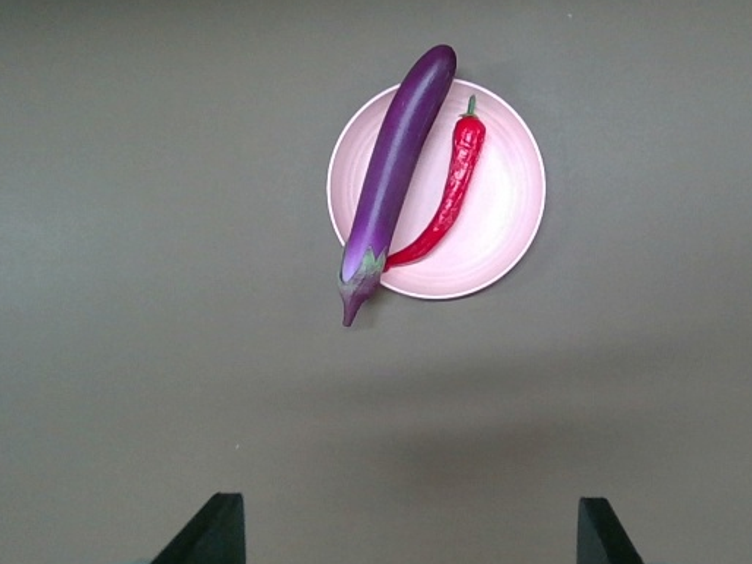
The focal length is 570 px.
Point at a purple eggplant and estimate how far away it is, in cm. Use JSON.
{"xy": [417, 103], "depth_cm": 47.4}
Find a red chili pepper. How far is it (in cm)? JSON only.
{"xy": [468, 134], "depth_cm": 50.2}
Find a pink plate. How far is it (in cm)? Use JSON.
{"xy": [492, 235], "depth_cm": 52.5}
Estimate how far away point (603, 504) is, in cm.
14.3
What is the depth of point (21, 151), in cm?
55.5
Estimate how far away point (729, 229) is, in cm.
52.2
